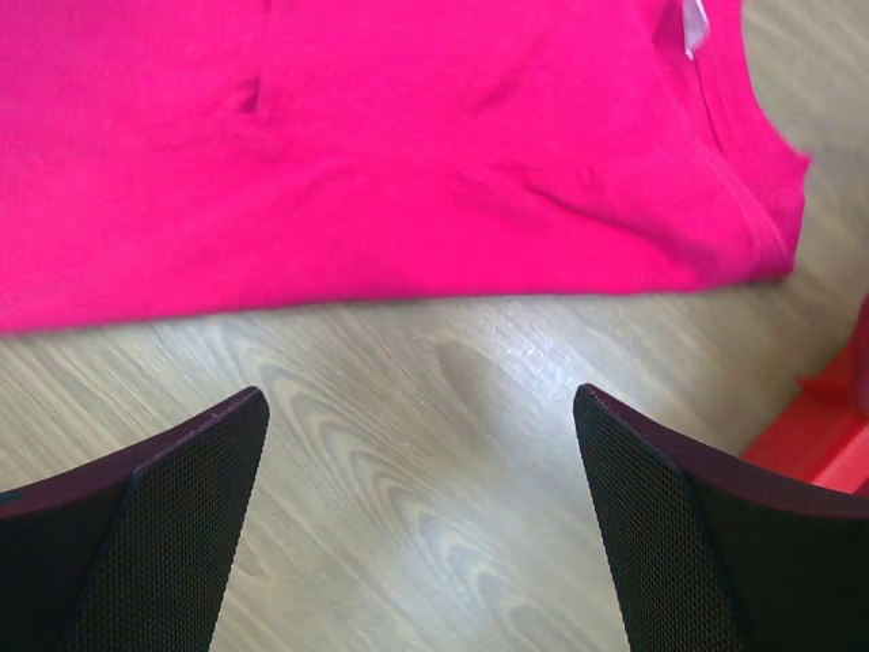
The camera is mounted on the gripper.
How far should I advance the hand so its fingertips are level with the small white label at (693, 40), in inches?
I'd say 7.5 in.
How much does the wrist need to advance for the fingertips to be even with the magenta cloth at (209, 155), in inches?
Looks like 6.1 in.
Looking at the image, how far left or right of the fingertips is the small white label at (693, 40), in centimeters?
Probably 13.2 cm to the right.
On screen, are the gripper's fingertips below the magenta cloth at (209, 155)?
Yes.
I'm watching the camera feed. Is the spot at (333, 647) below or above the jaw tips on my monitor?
The spot at (333, 647) appears below the jaw tips in the picture.
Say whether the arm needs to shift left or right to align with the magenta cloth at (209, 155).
Left for the magenta cloth at (209, 155).
